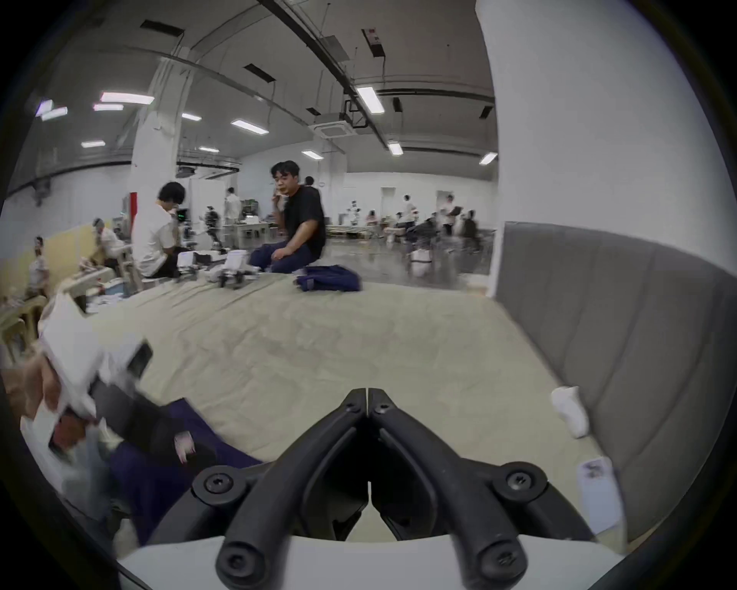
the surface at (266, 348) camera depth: 518 millimetres.
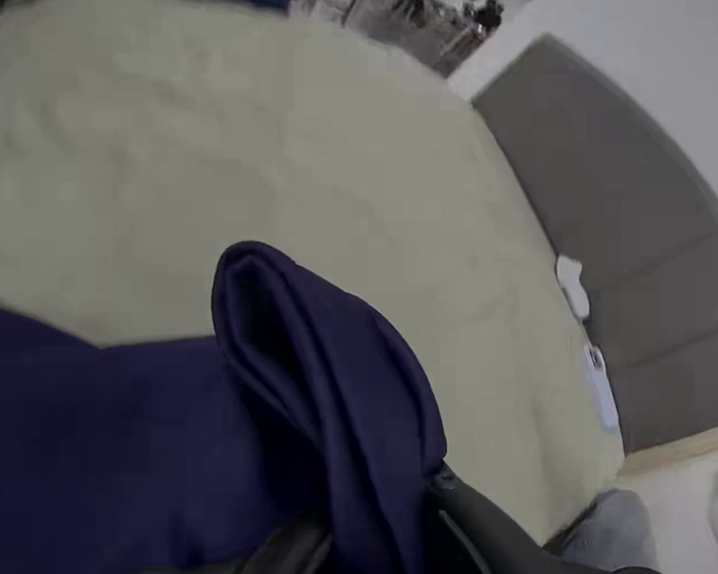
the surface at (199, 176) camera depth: 214 millimetres.
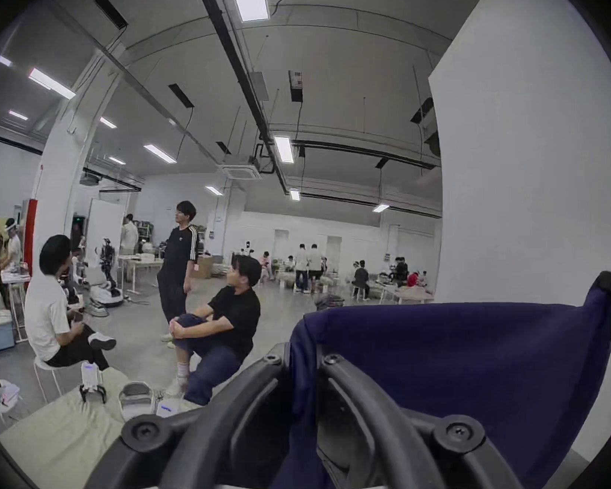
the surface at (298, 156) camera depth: 8000 millimetres.
